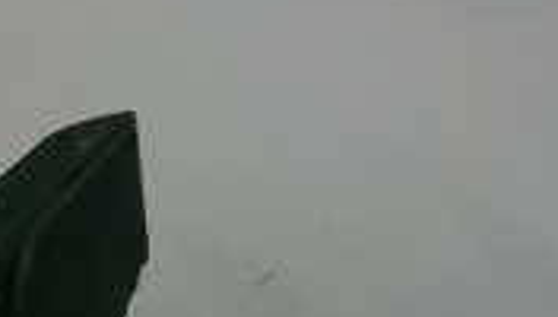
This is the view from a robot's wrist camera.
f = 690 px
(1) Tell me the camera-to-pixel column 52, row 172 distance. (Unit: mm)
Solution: 79
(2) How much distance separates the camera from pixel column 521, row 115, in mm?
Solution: 201
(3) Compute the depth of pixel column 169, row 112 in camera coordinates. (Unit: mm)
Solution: 212
